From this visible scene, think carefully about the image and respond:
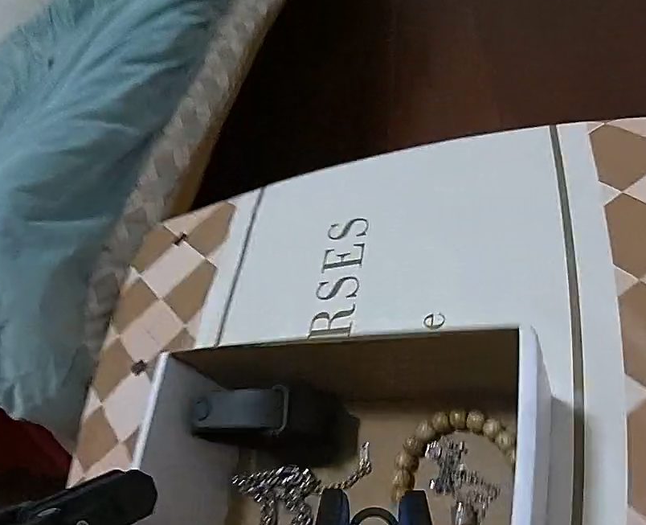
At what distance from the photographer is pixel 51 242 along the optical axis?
42.9 cm

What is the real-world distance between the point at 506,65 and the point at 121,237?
38.03 inches

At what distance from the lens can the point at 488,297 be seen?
0.25 meters

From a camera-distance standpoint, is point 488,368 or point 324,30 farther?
point 324,30

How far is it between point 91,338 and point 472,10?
1.36 meters

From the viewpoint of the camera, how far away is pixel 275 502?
0.792ft

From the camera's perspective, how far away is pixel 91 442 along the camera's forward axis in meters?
0.35

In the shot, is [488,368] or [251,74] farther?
[251,74]

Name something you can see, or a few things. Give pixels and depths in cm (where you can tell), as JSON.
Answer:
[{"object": "black strap", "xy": [267, 415], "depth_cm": 21.9}, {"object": "wooden bead bracelet", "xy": [456, 432]}, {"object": "teal blanket", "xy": [54, 114], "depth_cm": 50.9}, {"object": "white cardboard box", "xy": [528, 443], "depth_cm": 13.5}, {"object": "silver chain", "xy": [280, 491]}]

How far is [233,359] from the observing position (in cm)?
23.4

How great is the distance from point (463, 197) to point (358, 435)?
0.16 meters

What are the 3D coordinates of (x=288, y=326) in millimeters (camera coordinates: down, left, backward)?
(40, 21, -308)

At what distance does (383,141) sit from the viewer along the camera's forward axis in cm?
111.6

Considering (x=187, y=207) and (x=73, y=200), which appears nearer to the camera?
(x=73, y=200)

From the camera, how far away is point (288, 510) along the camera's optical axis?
23.4 centimetres

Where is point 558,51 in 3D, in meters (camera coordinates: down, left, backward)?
(-0.542, -0.537, -1.031)

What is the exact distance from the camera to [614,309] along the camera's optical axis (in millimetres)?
212

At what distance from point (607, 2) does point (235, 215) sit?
50.10 inches
